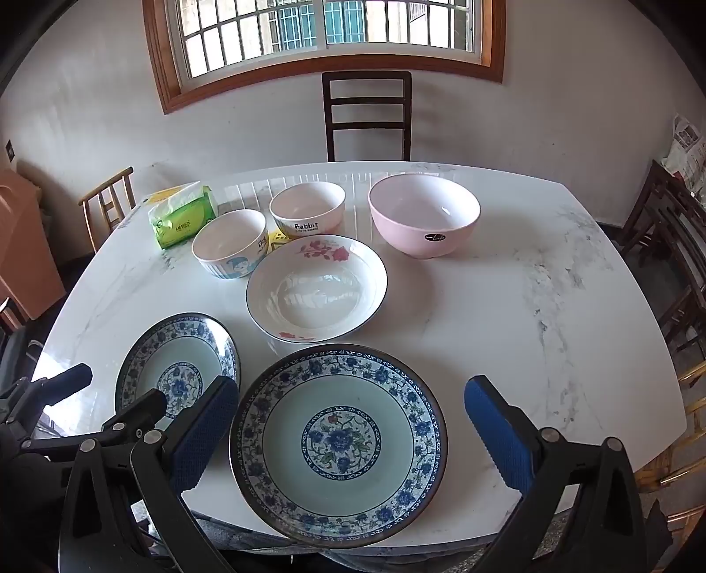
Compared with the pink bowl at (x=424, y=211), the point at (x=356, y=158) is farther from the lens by 737 mm.
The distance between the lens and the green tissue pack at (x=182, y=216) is 421 mm.
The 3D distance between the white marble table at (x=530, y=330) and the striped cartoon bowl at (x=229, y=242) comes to 452 mm.
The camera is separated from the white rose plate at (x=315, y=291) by 352 mm.
